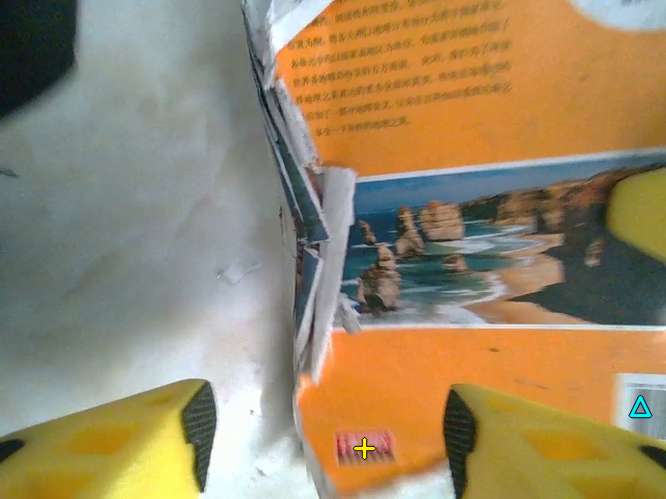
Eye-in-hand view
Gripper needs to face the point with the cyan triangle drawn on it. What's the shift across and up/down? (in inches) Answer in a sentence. 3.9 inches to the right and 1.1 inches down should do it.
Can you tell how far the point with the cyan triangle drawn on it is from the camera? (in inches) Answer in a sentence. Its depth is about 5.1 inches.
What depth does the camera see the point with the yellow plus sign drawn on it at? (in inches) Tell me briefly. Depth: 5.8 inches.
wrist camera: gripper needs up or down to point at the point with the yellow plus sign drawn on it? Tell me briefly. Down, in the image.
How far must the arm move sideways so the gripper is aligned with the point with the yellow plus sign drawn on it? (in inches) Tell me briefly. Maybe 0.5 inches to the right.
